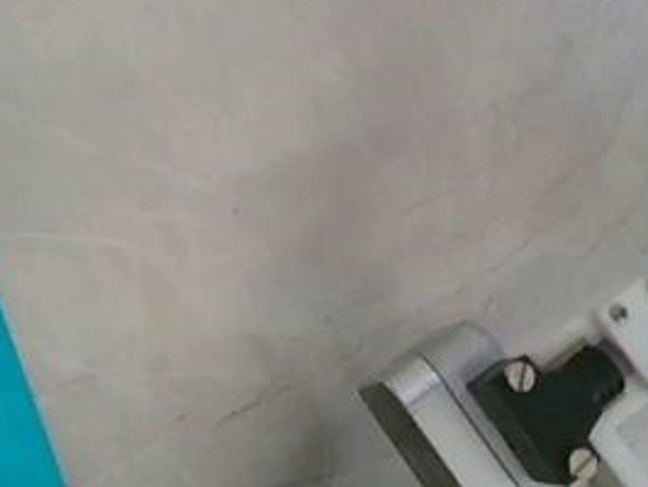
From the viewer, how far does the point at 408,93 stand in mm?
261

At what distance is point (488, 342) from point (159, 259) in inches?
2.67

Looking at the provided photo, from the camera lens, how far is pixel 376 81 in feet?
0.823

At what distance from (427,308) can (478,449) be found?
0.077 meters

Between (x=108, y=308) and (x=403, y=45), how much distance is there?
119 millimetres

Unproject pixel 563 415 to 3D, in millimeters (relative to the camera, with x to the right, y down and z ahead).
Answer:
(42, 30, 175)

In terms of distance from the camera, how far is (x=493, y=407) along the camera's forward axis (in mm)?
179

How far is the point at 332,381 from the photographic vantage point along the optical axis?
9.03 inches

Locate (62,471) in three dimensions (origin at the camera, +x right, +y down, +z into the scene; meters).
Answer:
(-0.048, 0.042, 0.177)

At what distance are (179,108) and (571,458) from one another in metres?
0.105

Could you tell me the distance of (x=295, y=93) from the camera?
0.751ft

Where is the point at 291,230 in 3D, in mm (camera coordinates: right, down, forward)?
(-8, -3, 224)

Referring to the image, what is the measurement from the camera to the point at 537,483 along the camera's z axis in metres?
0.182

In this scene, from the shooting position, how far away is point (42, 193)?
0.584 feet

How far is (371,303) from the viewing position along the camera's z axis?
0.794 ft

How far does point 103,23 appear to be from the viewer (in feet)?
0.626
